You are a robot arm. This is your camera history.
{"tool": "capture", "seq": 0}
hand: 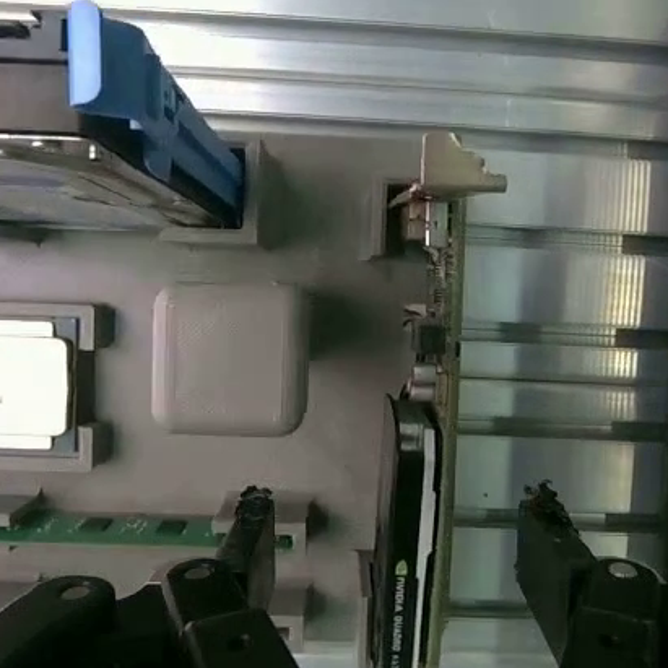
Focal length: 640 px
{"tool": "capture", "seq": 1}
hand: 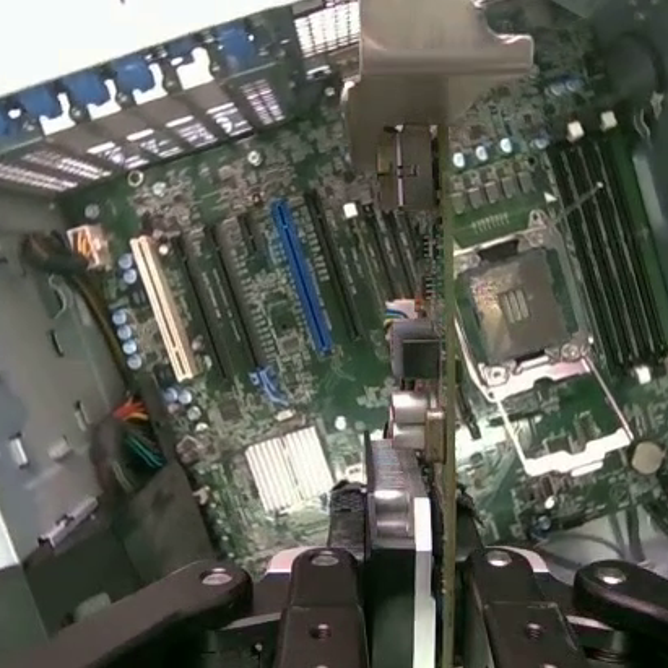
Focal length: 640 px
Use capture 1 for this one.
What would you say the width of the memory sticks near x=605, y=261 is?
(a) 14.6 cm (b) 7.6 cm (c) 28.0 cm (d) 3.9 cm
d
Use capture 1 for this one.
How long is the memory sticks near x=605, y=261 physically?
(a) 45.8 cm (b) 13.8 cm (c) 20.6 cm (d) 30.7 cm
b
